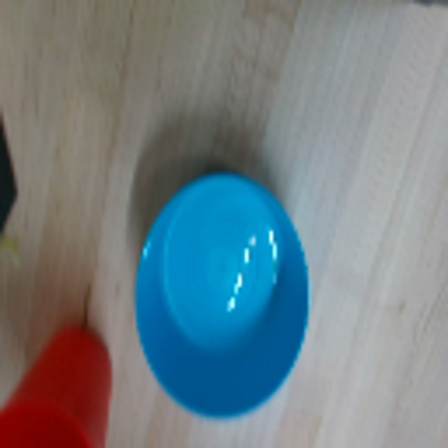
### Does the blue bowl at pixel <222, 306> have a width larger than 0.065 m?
yes

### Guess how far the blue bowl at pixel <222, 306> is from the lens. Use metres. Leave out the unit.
0.329

